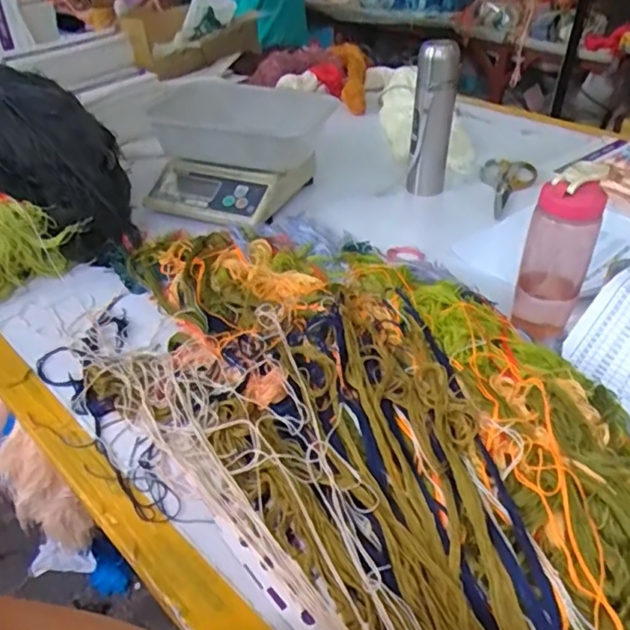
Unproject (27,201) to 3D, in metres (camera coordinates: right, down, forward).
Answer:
(-0.358, -0.141, 0.735)

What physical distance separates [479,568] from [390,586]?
0.213 ft

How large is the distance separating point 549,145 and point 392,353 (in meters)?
0.83

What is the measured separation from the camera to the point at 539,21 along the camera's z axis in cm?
222.7

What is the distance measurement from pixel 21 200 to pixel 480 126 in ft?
2.95

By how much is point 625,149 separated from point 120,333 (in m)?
0.99

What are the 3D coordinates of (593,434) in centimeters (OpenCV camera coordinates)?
(22.0, 9.4, 46.6)

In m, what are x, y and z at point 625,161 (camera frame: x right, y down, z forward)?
(0.564, -0.280, 1.073)

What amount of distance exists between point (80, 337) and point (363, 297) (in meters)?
0.33

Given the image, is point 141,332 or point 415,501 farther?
point 141,332

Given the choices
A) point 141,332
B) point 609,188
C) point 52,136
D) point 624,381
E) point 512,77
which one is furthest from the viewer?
point 512,77

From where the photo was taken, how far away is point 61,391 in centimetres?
60.9

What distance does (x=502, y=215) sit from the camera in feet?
3.05

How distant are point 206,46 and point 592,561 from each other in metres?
1.41

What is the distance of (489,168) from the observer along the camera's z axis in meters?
1.04

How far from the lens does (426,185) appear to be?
38.43 inches

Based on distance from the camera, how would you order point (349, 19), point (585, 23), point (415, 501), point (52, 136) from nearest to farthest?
point (415, 501)
point (52, 136)
point (585, 23)
point (349, 19)

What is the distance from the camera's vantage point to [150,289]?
0.74 metres

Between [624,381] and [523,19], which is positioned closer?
[624,381]

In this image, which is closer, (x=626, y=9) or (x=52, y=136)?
(x=52, y=136)

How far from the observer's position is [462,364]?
21.38 inches

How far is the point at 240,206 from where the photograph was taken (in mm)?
875

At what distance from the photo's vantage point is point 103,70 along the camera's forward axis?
1.17 meters
